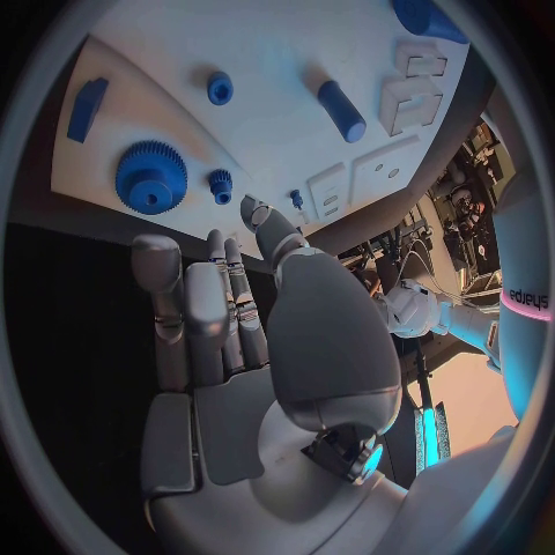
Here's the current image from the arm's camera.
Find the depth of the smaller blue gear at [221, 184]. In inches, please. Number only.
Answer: 4.9
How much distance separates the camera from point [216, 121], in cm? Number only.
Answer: 7.7
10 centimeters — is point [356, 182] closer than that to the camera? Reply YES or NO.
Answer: NO.
